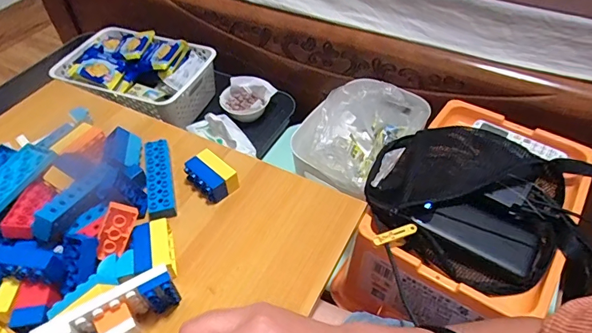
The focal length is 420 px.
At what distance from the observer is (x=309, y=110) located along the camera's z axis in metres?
1.029

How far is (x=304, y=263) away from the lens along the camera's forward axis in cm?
50.5

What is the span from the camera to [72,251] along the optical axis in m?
0.462

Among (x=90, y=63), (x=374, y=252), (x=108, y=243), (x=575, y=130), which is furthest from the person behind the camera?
(x=90, y=63)

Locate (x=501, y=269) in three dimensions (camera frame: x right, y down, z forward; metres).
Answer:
(0.254, 0.128, 0.519)

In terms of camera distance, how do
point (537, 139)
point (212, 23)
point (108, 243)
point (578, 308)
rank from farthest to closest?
point (212, 23) > point (537, 139) > point (108, 243) > point (578, 308)

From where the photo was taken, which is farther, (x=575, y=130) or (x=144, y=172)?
(x=575, y=130)

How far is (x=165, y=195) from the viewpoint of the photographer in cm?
53.7

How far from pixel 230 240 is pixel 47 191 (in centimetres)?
24.1

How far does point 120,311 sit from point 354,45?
0.667 m

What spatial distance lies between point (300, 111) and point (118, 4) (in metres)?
0.585

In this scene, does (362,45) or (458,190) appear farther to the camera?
(362,45)

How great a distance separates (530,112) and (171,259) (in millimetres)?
683

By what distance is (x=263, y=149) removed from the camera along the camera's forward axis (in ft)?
3.315

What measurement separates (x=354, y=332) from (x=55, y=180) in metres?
0.412

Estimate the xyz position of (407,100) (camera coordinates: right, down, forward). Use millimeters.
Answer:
(208, -124, 779)

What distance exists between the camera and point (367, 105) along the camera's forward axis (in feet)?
2.561

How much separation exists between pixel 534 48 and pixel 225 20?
64.1 cm

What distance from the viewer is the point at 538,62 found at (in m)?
0.762

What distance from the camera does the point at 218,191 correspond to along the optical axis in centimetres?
54.5

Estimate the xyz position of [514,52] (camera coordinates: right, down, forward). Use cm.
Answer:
(40.8, -21.3, 77.9)

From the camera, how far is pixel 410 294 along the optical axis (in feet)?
1.785
